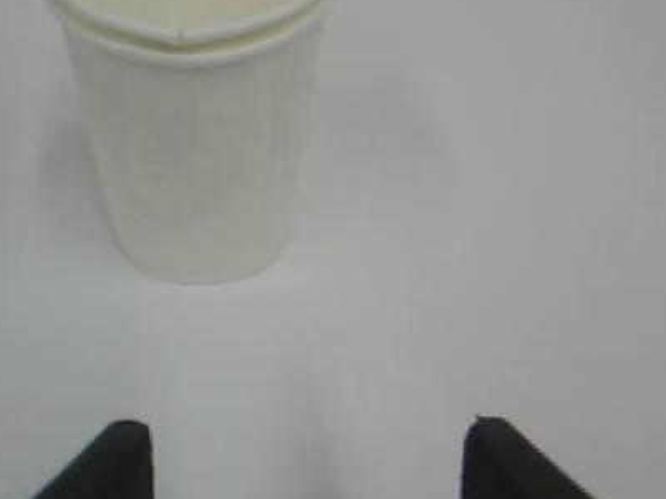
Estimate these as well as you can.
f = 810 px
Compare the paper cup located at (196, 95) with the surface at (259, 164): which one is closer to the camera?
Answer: The paper cup located at (196, 95) is closer to the camera.
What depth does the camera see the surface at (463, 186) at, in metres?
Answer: The surface at (463, 186) sits about 0.270 metres away.
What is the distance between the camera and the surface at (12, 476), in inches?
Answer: The camera is 7.2 inches from the surface at (12, 476).
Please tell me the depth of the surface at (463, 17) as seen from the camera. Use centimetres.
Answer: 34.8 centimetres from the camera.
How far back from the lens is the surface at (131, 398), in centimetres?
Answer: Looks like 20.0 centimetres.
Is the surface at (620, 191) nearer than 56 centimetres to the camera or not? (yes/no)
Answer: Yes
